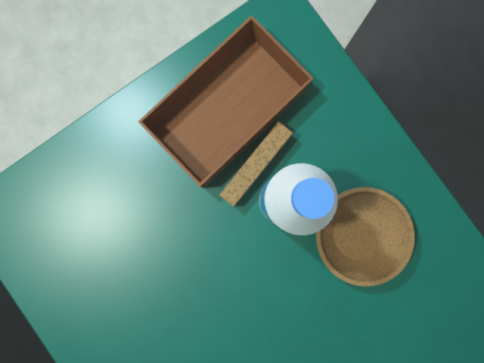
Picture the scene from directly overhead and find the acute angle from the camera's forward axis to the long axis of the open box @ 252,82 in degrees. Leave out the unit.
47
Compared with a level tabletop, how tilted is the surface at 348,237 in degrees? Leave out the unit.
0
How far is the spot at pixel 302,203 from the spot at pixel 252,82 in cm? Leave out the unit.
24
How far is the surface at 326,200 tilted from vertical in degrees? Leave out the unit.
90
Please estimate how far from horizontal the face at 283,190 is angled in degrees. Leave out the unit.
64
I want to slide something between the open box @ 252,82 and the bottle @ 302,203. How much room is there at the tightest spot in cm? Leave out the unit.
5
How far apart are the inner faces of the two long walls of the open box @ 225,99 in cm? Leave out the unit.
9
